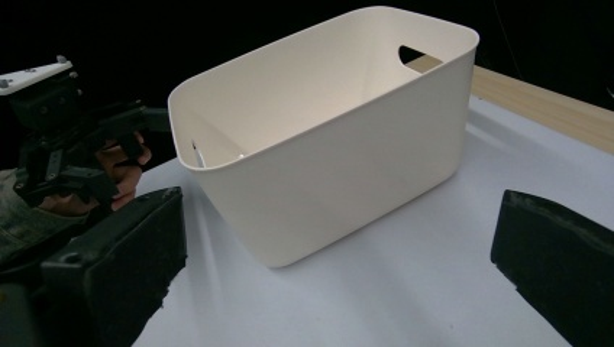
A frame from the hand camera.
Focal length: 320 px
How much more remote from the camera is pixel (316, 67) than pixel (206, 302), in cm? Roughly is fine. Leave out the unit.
8

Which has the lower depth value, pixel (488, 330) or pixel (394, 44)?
pixel (488, 330)

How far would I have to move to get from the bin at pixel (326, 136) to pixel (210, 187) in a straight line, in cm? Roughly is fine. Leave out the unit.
9

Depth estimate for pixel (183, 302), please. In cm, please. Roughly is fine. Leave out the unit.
31

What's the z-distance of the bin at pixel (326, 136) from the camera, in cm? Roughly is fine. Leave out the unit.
22

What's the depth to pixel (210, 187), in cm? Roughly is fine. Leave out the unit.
22

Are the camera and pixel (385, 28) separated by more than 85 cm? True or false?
False.

